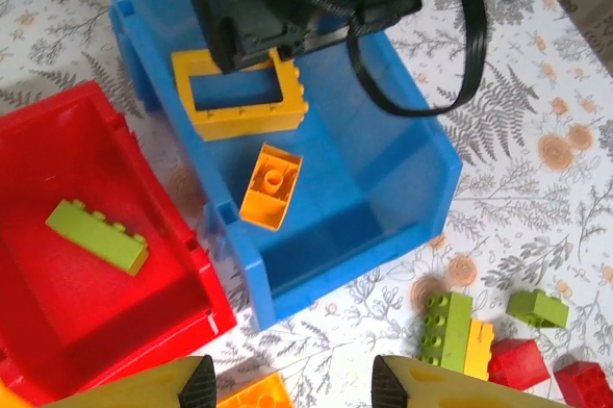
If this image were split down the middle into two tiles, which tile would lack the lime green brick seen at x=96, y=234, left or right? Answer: right
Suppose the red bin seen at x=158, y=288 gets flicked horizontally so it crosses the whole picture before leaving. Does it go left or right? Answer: right
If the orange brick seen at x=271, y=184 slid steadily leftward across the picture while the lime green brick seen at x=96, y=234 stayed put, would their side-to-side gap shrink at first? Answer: yes
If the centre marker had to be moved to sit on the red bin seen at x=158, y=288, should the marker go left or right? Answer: left
